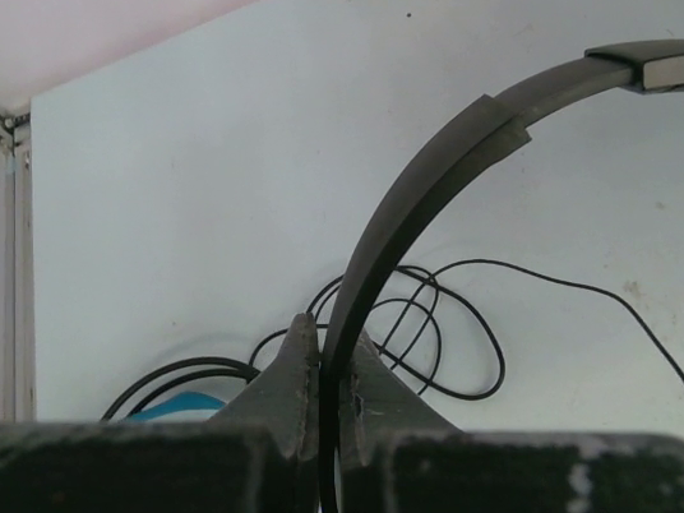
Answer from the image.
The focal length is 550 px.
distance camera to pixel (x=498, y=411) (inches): 15
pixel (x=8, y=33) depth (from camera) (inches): 23
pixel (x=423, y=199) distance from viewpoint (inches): 4
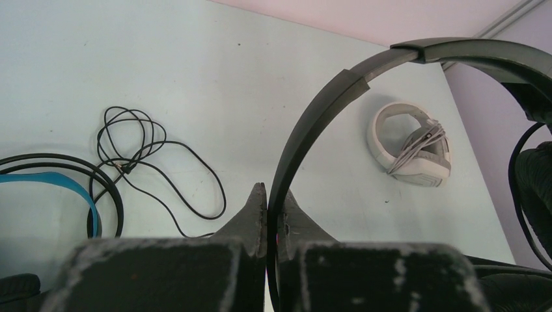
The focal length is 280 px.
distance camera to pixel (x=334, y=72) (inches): 27
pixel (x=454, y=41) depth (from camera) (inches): 3
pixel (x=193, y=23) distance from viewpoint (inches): 22
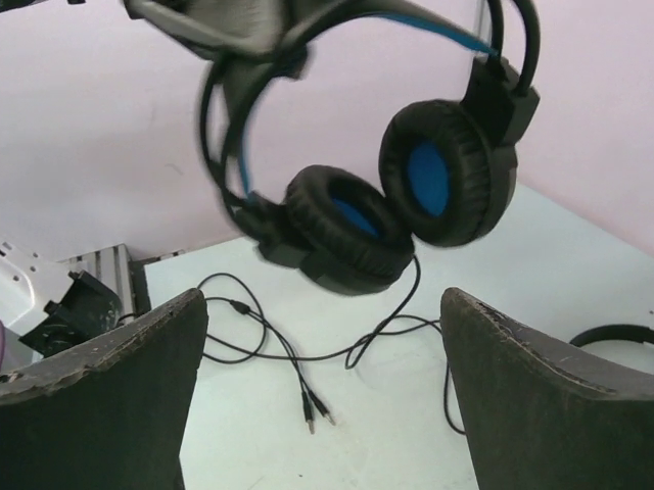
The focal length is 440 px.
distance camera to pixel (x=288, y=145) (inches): 31
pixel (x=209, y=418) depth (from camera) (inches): 19
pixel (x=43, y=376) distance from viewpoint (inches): 3
